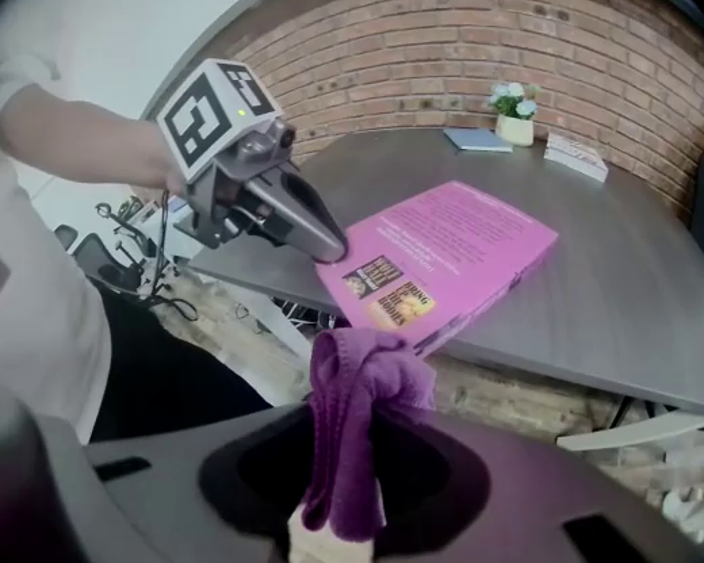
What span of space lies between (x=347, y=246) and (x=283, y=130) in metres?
0.121

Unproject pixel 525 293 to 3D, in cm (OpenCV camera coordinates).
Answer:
(17.3, 0.8, 16.9)

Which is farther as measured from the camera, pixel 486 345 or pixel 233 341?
pixel 233 341

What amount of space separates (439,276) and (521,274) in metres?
0.083

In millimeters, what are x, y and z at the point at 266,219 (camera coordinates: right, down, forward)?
(-71, -52, 160)

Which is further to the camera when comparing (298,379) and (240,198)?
(298,379)

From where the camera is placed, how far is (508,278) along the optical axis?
0.152m

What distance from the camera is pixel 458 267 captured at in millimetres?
170

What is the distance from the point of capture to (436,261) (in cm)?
17.8

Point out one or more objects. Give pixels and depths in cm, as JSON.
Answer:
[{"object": "purple cloth", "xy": [354, 421], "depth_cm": 7.9}]

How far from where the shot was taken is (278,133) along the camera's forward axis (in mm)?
154

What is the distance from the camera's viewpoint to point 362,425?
0.262 feet

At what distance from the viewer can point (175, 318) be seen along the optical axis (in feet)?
4.694

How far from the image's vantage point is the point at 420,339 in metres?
0.135

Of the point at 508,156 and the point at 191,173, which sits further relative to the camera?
the point at 508,156

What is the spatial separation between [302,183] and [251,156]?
2.40 inches

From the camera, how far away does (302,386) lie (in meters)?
0.876

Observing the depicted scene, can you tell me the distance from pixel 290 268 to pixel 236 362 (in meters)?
1.077
